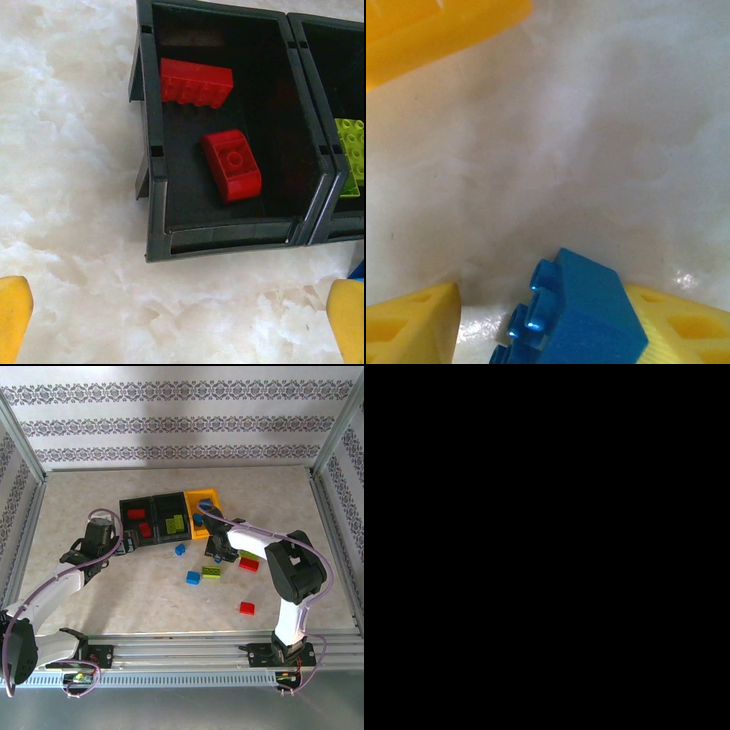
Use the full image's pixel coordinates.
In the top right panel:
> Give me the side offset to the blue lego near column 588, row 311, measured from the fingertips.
right: 0.010 meters
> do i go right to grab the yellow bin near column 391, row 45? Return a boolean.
false
